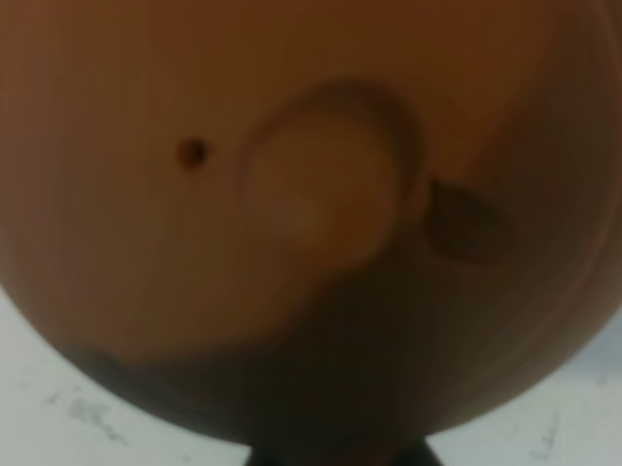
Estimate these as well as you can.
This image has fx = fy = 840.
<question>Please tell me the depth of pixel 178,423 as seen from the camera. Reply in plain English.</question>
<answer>Pixel 178,423 has a depth from the camera of 16 cm.</answer>
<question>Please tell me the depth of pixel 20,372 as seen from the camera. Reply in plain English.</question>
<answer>Pixel 20,372 has a depth from the camera of 16 cm.</answer>
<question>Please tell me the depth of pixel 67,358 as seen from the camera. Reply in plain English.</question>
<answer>Pixel 67,358 has a depth from the camera of 16 cm.</answer>
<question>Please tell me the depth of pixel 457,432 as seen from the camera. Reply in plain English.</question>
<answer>Pixel 457,432 has a depth from the camera of 16 cm.</answer>
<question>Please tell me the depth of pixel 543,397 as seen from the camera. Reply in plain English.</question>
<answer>Pixel 543,397 has a depth from the camera of 16 cm.</answer>
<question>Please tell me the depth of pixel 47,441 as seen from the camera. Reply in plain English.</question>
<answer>Pixel 47,441 has a depth from the camera of 17 cm.</answer>
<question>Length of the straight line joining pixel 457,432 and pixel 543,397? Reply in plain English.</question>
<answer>Measured in 3D, the distance from pixel 457,432 to pixel 543,397 is 2 cm.</answer>
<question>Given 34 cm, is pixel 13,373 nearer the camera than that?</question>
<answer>Yes.</answer>
